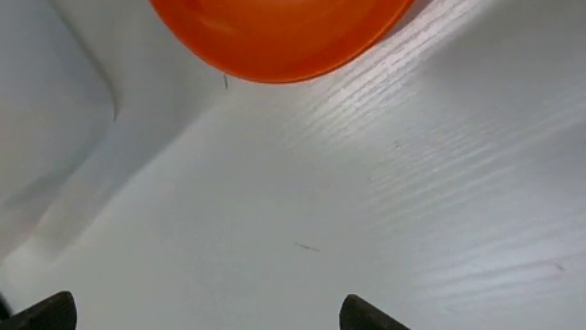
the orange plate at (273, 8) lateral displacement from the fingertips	Right by 1 inch
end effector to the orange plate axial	5 inches
